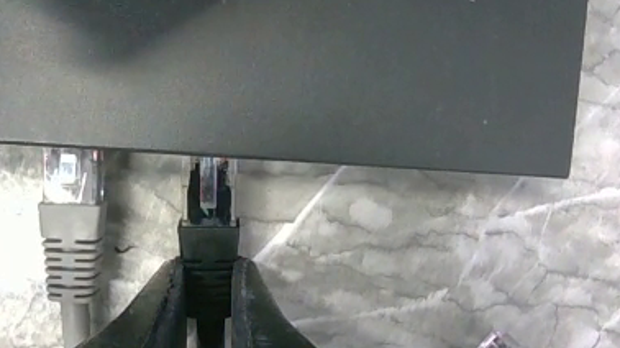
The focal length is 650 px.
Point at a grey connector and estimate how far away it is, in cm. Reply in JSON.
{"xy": [72, 209], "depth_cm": 14.5}
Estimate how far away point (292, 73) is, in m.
0.125
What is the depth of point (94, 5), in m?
0.123
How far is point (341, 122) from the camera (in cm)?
12.6
